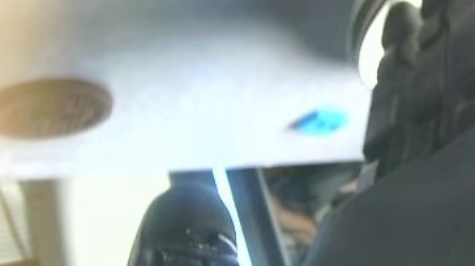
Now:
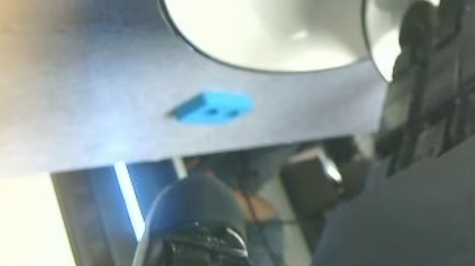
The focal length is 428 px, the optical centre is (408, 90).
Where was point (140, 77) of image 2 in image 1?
[284, 95]
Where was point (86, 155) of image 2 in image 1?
[228, 156]
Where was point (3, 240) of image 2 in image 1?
[132, 234]
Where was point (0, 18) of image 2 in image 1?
[228, 54]
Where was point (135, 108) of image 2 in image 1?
[271, 119]
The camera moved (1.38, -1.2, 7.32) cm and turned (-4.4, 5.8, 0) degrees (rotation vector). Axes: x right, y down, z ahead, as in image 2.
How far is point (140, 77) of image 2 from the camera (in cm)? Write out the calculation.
In image 1: (284, 95)
Lens distortion: small
With the camera's turn undone = (284, 95) rotated by (4.4, -5.8, 0) degrees = (235, 62)
Parallax in x = 235 - 140 = 95 px
Pixels from centre = 235 - 408 = -173 px
Depth = (focal length · move right - pixels from centre · move ahead) / parallax = (428 · 1.38 - (-173) · 7.32) / 95 = (590.64 - (-1266.36)) / 95 = 1857 / 95 = 19.5 cm
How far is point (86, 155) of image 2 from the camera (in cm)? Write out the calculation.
In image 1: (228, 156)
Lens distortion: small
With the camera's turn undone = (228, 156) rotated by (4.4, -5.8, 0) degrees = (176, 125)
Parallax in x = 176 - 86 = 90 px
Pixels from centre = 176 - 408 = -232 px
Depth = (focal length · move right - pixels from centre · move ahead) / parallax = (428 · 1.38 - (-232) · 7.32) / 90 = (590.64 - (-1698.24)) / 90 = 2288.88 / 90 = 25.4 cm
